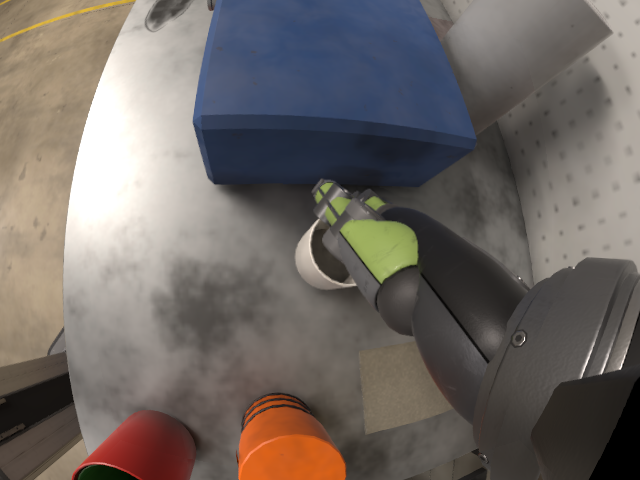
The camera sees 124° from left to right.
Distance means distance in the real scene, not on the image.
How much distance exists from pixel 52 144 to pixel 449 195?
5.682 ft

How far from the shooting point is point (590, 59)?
240 mm

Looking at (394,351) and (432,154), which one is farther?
(394,351)

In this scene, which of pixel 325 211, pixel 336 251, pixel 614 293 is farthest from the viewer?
pixel 325 211

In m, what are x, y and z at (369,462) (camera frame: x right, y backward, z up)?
(0.062, -0.292, -0.277)

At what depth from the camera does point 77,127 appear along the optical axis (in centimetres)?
107.1

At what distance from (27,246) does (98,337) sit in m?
1.316

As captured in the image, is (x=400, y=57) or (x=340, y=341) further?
(x=340, y=341)

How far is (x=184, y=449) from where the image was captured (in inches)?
8.45

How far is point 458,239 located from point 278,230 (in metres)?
0.251

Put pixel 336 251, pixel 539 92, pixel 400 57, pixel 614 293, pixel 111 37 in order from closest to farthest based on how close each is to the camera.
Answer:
pixel 614 293, pixel 336 251, pixel 400 57, pixel 539 92, pixel 111 37

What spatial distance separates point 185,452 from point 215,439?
5.2cm

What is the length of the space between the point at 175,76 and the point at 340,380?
444 millimetres

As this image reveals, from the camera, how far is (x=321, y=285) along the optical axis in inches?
11.23

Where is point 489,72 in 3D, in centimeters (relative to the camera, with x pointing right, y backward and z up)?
(19.7, -26.6, 19.4)

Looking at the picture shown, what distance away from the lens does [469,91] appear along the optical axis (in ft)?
1.003

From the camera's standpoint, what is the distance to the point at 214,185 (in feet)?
1.040

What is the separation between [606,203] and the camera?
26.7cm

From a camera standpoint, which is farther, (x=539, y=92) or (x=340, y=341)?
(x=539, y=92)

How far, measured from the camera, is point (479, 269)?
71 millimetres

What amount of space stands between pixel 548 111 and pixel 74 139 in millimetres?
1771

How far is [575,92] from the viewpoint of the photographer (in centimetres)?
28.5

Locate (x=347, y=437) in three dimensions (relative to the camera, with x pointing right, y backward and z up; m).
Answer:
(0.032, -0.294, -0.232)
